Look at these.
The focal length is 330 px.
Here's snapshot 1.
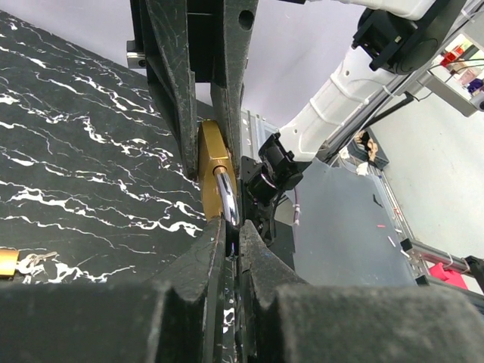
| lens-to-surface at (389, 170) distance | 293 cm. |
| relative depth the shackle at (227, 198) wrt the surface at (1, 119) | -33 cm. |
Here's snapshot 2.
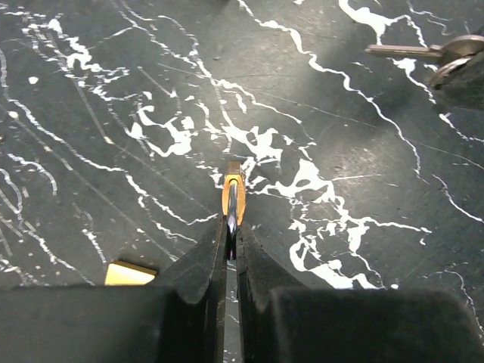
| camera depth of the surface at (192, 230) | 22 cm. |
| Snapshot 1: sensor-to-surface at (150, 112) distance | 67 cm. |
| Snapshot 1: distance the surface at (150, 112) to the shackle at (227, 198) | 57 cm. |
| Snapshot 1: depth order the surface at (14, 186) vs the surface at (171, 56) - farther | The surface at (14, 186). |
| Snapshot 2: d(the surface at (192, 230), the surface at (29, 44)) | 16 cm. |
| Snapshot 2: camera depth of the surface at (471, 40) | 9 cm. |
